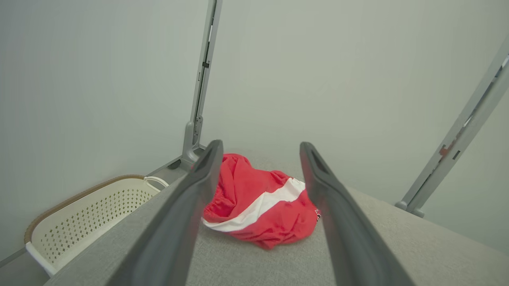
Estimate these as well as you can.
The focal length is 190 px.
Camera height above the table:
234 mm
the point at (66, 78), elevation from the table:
112 mm
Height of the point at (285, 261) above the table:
0 mm
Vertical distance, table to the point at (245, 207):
42 mm
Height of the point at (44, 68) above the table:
132 mm
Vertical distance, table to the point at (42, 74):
121 mm
